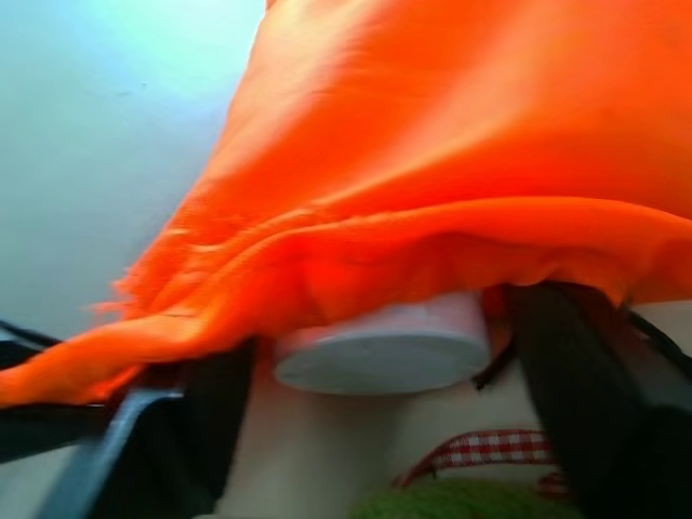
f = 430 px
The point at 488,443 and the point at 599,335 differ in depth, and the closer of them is the point at 599,335.
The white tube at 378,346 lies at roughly 0.078 m from the camera.
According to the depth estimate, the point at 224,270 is 0.067 m from the camera.
